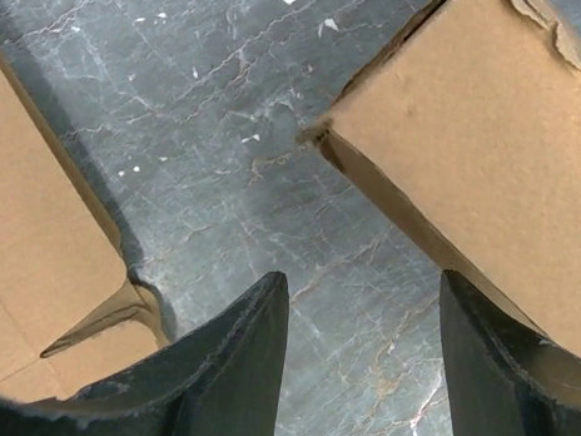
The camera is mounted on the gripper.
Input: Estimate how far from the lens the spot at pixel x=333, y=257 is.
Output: ~0.290 meters.
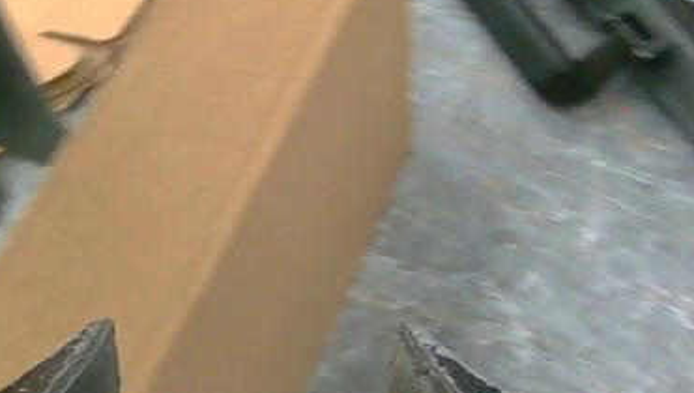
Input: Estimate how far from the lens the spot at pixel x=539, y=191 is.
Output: ~0.445 meters.
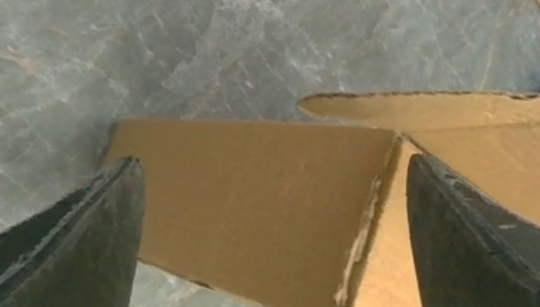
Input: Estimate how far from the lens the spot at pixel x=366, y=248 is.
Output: ~0.184 meters.
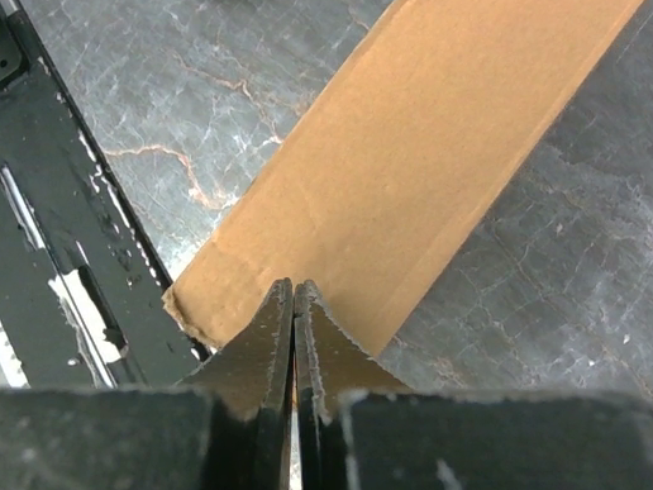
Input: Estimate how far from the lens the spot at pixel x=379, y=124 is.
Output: ~0.161 meters.
